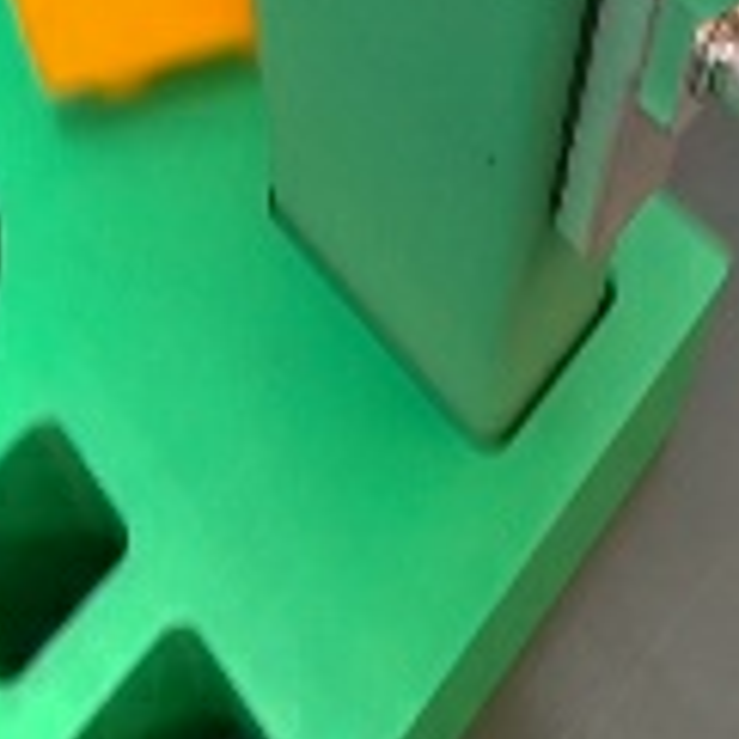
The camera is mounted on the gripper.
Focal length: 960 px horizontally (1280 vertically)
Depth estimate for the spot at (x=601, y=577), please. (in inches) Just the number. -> 8.3
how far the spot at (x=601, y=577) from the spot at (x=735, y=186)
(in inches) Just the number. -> 3.6
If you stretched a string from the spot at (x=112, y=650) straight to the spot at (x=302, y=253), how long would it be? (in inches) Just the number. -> 2.5
